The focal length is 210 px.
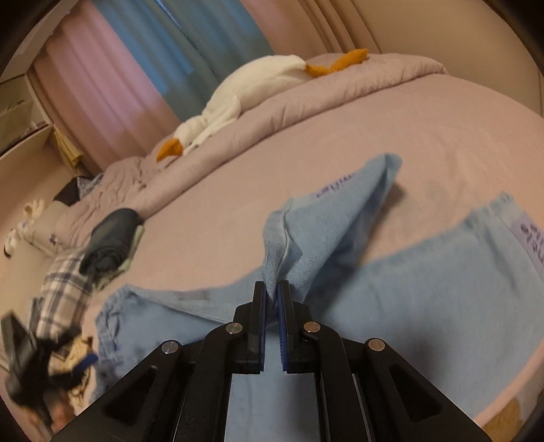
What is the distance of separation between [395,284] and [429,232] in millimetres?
66

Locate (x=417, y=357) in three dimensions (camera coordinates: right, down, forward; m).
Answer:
(0.106, 0.090, 0.105)

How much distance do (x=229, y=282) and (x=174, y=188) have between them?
456 mm

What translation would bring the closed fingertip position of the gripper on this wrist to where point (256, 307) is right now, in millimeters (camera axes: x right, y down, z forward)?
(-8, -2, -35)

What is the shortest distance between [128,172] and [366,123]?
1269 millimetres

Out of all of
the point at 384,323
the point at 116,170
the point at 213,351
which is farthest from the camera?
the point at 116,170

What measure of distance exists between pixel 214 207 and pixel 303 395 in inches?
14.70

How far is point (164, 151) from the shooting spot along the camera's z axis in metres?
0.709

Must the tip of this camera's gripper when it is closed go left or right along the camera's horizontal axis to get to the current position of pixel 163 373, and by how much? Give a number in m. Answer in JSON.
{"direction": "left", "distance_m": 0.037}

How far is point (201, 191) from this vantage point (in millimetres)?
528

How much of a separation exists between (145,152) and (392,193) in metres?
1.589

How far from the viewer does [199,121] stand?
0.762 meters

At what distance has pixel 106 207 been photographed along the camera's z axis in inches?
31.76

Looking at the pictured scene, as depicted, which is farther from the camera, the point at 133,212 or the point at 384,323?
the point at 133,212

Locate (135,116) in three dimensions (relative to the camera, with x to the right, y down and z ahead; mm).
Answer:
(-956, -818, 1077)

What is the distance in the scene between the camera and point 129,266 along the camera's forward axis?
1.569ft

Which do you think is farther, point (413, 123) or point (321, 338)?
point (413, 123)

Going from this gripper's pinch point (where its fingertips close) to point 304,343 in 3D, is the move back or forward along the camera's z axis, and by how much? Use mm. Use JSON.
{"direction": "back", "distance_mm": 57}

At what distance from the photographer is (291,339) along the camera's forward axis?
73mm

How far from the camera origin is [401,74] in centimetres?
41.1

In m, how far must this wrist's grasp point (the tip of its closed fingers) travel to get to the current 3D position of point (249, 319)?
0.045

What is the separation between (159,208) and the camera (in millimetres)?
618

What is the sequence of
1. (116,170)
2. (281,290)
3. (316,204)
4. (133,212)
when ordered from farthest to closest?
(116,170), (133,212), (316,204), (281,290)

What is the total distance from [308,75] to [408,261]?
735 millimetres

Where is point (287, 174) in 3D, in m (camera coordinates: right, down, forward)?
(0.028, -0.104, 0.361)

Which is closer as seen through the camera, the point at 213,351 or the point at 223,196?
the point at 213,351

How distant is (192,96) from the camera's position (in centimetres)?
106.9
